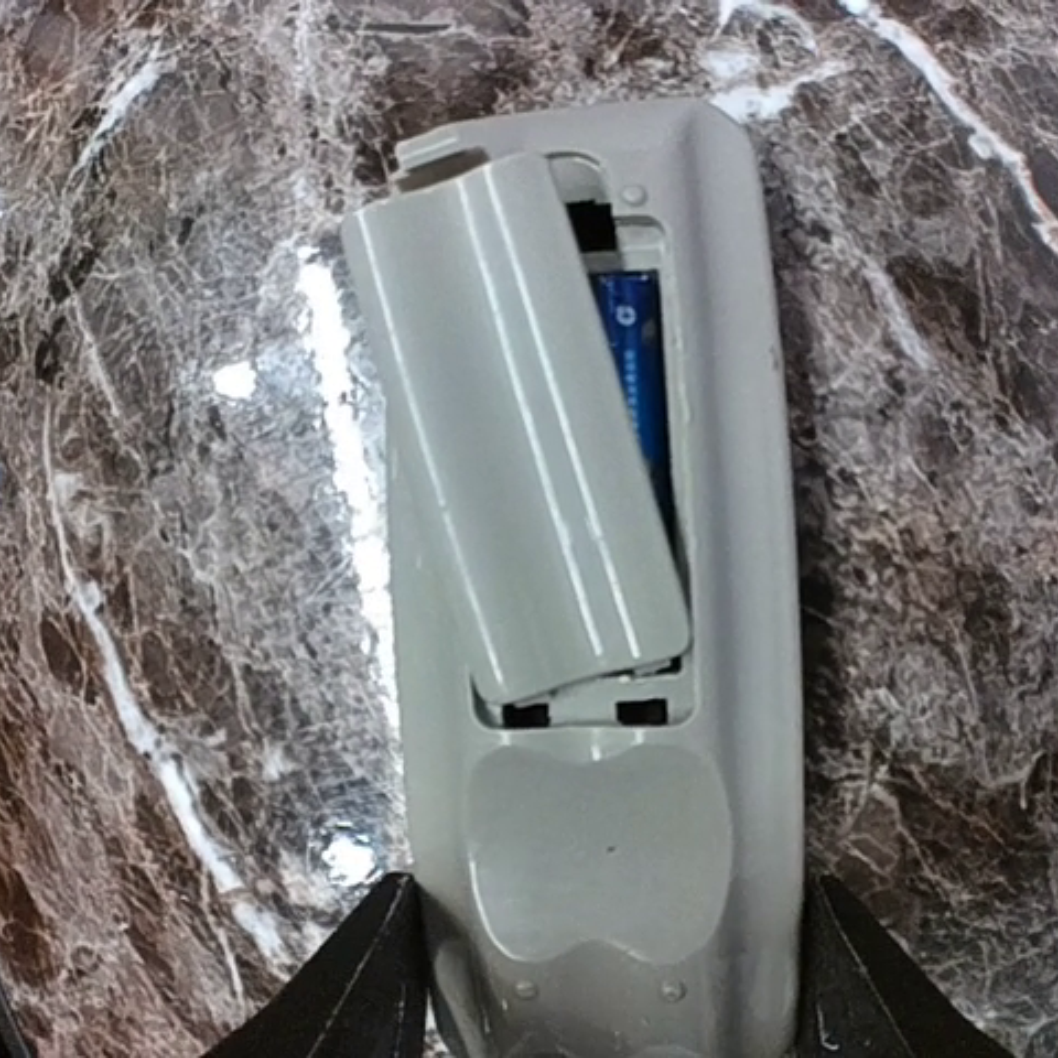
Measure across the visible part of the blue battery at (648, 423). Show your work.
Actual span ≈ 2.8 cm
Edge pixels: (623, 272), (664, 519)
Apparent span = √((664 − 623)² + (519 − 272)²) = 250 px
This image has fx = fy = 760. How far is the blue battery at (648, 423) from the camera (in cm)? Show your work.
Distance = focal length × actual span ÷ apparent span = 760 × 2.8 ÷ 250 = 8.5 cm
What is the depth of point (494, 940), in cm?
7.8
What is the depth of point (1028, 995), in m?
0.09
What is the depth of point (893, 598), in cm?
9.8
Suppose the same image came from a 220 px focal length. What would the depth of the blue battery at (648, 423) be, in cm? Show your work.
Distance = focal length × actual span ÷ apparent span = 220 × 2.8 ÷ 250 = 2.5 cm
